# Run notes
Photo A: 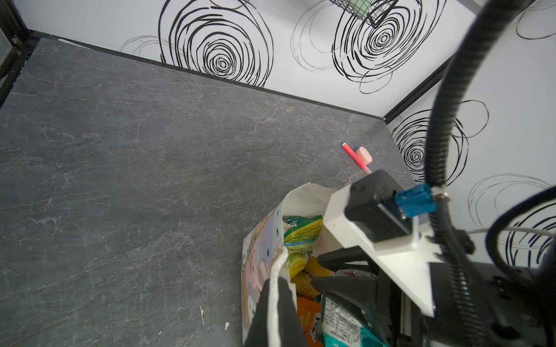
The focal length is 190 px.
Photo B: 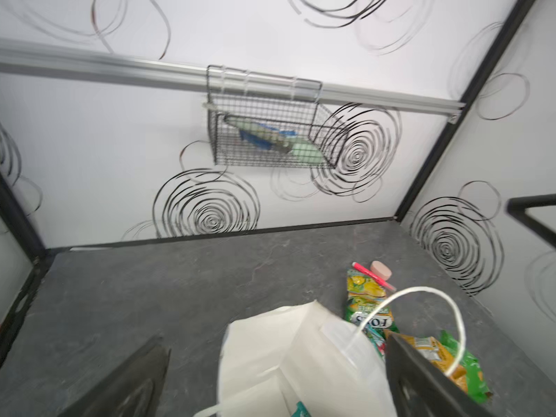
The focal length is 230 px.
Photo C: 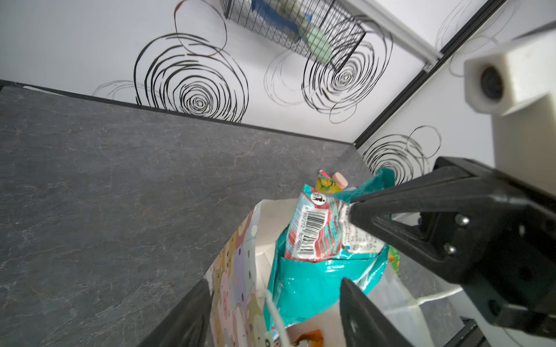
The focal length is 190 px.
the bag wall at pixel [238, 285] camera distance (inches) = 6.4
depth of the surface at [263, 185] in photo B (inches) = 28.4
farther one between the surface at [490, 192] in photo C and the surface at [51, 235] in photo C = surface at [51, 235] in photo C
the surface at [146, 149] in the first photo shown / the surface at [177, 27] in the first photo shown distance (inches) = 12.4
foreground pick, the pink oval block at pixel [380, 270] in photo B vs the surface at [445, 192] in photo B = pink oval block at pixel [380, 270] in photo B
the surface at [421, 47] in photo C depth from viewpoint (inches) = 25.3
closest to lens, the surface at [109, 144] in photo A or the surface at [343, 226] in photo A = surface at [343, 226] in photo A
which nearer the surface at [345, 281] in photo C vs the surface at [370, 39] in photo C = surface at [345, 281] in photo C
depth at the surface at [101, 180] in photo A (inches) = 13.5
